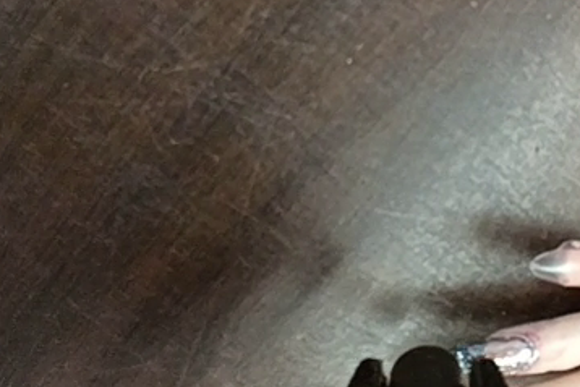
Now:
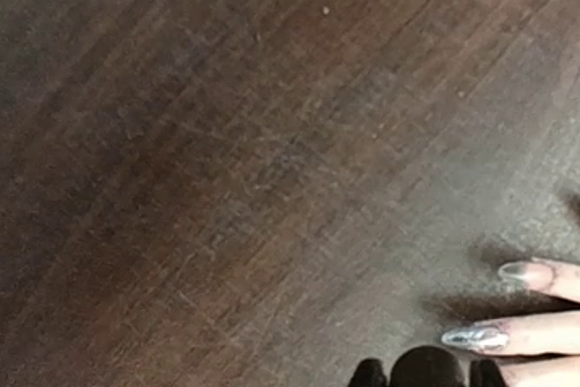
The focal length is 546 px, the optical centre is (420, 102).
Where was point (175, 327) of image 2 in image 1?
[70, 348]
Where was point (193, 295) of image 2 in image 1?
[89, 303]
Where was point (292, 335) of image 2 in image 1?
[233, 354]
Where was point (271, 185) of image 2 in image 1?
[194, 138]
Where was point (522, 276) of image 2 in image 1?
[560, 267]
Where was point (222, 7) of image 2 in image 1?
out of view
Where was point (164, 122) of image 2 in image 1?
[35, 45]
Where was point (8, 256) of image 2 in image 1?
out of view
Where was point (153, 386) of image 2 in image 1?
out of view
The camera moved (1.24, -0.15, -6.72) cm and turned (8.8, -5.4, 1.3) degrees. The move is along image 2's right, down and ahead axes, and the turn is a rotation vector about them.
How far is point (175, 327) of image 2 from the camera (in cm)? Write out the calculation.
Match in image 1: (70, 348)
Lens distortion: too large to triangulate
Depth ≈ 17.1 cm
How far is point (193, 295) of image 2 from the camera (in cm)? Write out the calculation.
Match in image 1: (89, 303)
Lens distortion: too large to triangulate
Depth ≈ 17.5 cm
